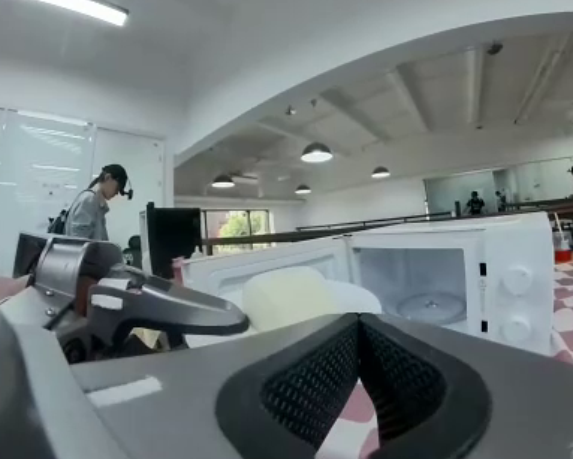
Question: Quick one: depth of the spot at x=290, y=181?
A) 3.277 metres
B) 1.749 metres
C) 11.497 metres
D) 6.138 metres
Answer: D

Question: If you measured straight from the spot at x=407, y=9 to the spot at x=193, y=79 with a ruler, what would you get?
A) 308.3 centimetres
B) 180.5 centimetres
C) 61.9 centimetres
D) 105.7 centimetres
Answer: A

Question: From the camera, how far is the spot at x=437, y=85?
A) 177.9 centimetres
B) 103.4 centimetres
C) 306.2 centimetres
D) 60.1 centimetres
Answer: C

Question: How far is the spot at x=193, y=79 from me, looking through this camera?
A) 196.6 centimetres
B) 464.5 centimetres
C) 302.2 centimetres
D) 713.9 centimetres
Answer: C

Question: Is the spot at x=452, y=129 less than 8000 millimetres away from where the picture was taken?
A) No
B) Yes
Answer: B

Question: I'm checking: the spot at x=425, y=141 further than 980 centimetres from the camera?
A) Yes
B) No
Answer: B

